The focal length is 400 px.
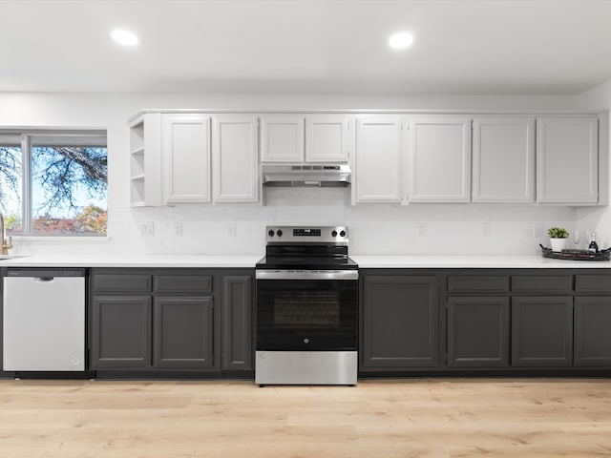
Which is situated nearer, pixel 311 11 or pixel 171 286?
pixel 311 11

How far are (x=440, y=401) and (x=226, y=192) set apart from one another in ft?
7.64

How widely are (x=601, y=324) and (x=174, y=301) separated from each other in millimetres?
3352

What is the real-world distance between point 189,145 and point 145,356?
1.77m

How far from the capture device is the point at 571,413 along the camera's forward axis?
2588mm

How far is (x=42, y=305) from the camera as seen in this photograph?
3.07m

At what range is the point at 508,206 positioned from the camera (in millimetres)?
3779

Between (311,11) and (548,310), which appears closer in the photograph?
(311,11)

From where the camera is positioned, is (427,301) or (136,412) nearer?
(136,412)

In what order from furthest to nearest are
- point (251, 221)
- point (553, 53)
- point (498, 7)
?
1. point (251, 221)
2. point (553, 53)
3. point (498, 7)

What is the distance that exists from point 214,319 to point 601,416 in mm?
2719

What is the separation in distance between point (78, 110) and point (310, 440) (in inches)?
138

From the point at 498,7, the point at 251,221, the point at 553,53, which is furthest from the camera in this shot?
the point at 251,221

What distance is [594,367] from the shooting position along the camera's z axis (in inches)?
123

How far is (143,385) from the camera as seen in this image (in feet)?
9.92

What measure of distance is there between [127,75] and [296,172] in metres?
1.64

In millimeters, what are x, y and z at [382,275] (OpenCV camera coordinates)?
(602, 362, 3104)

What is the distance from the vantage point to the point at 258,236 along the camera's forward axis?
3.76 m

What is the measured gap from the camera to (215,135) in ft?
11.3

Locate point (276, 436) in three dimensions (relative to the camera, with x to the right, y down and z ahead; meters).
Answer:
(-0.17, 1.21, 2.32)

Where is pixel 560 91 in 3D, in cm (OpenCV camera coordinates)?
(236, -127, 366)

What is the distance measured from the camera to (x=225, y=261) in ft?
10.2

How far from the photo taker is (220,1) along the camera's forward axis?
2.22 metres
